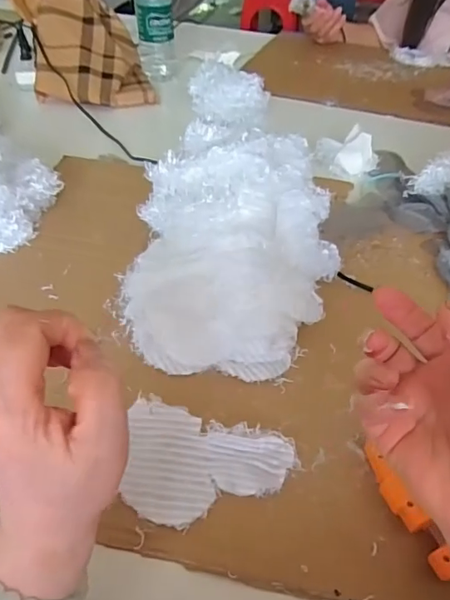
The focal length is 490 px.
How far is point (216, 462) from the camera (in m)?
0.378
